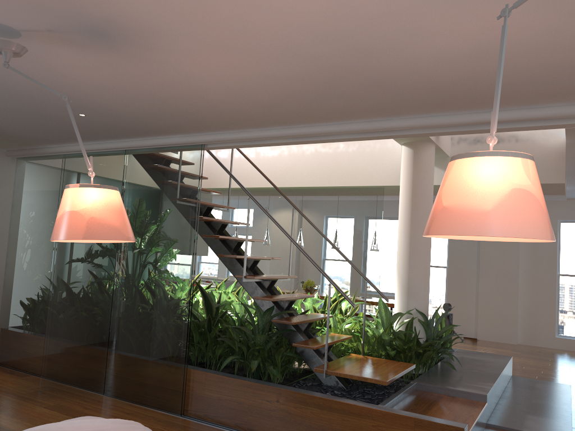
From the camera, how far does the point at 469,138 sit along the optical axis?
5.45 metres

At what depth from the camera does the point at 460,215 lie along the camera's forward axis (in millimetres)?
1329

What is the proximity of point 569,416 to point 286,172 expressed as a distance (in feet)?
13.3

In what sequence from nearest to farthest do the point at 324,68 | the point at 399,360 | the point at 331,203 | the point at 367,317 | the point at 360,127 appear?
the point at 324,68 → the point at 360,127 → the point at 399,360 → the point at 367,317 → the point at 331,203

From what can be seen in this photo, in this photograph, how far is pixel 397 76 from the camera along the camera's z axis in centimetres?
259

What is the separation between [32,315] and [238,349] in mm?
2502

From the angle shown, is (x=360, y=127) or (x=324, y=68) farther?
(x=360, y=127)

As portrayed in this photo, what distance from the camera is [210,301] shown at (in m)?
4.73

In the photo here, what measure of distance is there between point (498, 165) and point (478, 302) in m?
9.10

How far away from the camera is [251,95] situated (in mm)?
3054

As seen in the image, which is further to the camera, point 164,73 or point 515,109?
point 515,109

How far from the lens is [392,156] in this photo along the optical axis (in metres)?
5.86

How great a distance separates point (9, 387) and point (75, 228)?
346 centimetres

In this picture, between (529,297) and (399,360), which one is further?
(529,297)

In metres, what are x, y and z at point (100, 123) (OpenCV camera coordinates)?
(-1.50, -0.74, 4.01)

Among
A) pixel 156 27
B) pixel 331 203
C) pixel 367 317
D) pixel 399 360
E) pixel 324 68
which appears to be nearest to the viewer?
pixel 156 27

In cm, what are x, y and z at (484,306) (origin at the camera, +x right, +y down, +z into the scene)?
(375, 174, 949)

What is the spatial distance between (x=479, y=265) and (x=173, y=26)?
8730mm

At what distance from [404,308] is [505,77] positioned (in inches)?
109

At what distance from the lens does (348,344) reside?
4.70m

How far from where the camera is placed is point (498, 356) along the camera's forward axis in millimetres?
5727

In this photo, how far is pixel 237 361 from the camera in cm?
421

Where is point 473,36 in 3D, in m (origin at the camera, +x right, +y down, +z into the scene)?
(0.78, -0.75, 2.09)
